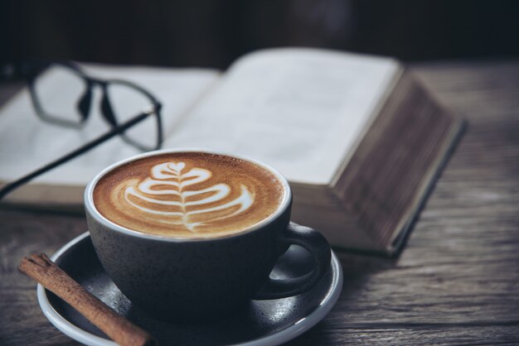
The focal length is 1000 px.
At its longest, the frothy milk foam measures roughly 8.9 cm.
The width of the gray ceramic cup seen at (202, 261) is 10.2 cm.
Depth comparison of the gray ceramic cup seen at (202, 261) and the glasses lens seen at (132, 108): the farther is the glasses lens.
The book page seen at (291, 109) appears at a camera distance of 66.0 cm.
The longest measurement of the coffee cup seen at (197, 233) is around 11.1 cm.
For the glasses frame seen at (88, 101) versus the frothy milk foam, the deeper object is the glasses frame.
